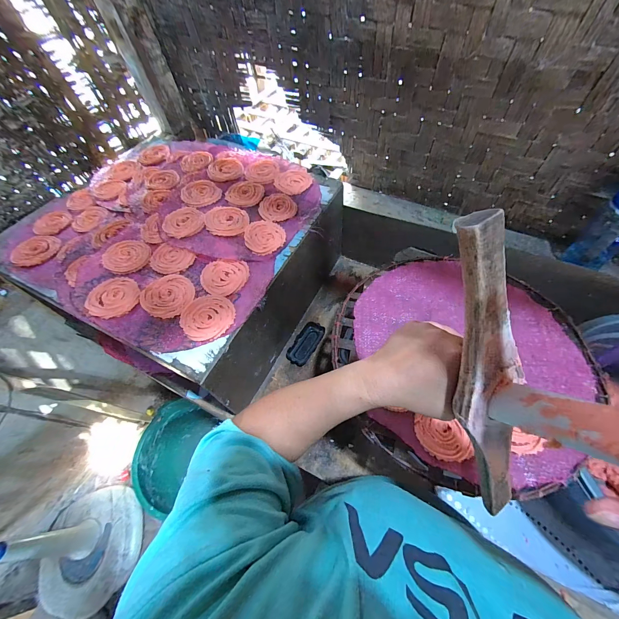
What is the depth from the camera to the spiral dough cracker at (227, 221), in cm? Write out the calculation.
Edge pixels: (204, 221), (249, 221)
Actual span parallel to the image plane ≈ 9.1 cm
Span in the image = 249 - 204 = 45 px
Focal length ≈ 280 px
Depth = focal length · actual span / span in the image = 280 · 9.1 / 45 = 56.6 cm
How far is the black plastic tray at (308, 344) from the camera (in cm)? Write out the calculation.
Edge pixels: (318, 323), (291, 364)
Actual span parallel to the image plane ≈ 12.0 cm
Span in the image = √((318 - 291)² + (364 - 323)²) = 49 px
Depth = focal length · actual span / span in the image = 280 · 12.0 / 49 = 68.6 cm
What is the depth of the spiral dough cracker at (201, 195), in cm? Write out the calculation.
Edge pixels: (181, 199), (221, 189)
Actual span parallel to the image plane ≈ 9.2 cm
Span in the image = √((221 - 181)² + (199 - 189)²) = 41 px
Depth = focal length · actual span / span in the image = 280 · 9.2 / 41 = 62.8 cm
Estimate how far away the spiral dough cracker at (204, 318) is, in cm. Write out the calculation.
Edge pixels: (179, 318), (235, 318)
Actual span parallel to the image plane ≈ 9.2 cm
Span in the image = 235 - 179 = 56 px
Depth = focal length · actual span / span in the image = 280 · 9.2 / 56 = 46.0 cm
